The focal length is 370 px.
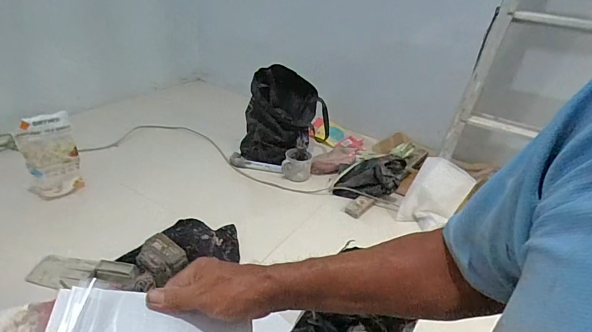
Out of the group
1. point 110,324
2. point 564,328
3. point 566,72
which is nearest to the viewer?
point 564,328

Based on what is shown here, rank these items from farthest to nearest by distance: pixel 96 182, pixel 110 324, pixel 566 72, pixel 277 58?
pixel 277 58
pixel 566 72
pixel 96 182
pixel 110 324

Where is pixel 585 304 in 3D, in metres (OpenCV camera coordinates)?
(0.135, 0.065, 0.171)

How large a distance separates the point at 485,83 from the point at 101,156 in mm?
1295

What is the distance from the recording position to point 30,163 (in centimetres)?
106.0

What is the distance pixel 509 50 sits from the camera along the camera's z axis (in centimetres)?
110.3

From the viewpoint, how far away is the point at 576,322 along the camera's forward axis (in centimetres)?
17.3

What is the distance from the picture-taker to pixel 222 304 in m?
0.39

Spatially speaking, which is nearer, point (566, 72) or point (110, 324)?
point (110, 324)

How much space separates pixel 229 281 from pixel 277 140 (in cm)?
101.2

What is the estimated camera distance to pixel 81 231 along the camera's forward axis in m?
1.20

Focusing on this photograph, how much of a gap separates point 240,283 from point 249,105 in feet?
3.55

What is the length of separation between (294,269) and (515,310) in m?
0.24

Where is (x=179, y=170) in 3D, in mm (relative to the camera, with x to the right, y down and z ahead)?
(-410, 15, 1286)

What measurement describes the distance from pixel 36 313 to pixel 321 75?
3.368ft

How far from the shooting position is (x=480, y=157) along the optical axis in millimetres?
1604

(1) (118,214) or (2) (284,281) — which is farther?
(1) (118,214)

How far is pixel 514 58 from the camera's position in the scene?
45.23 inches

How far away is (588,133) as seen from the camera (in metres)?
0.20

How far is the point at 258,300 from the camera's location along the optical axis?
1.334ft

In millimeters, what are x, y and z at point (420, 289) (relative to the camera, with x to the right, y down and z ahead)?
(131, 130, 386)

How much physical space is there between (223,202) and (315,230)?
0.34 meters

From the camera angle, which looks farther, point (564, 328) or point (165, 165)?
point (165, 165)
